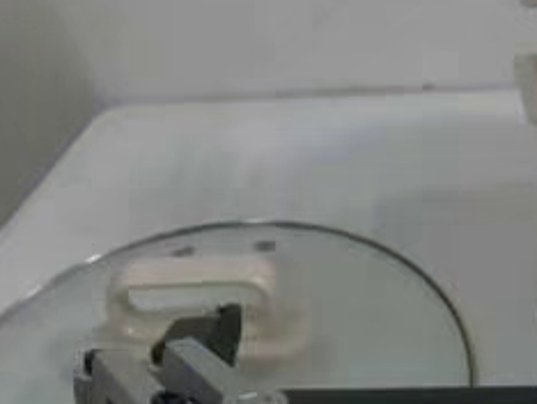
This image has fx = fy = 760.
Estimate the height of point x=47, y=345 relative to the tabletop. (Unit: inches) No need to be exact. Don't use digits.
zero inches
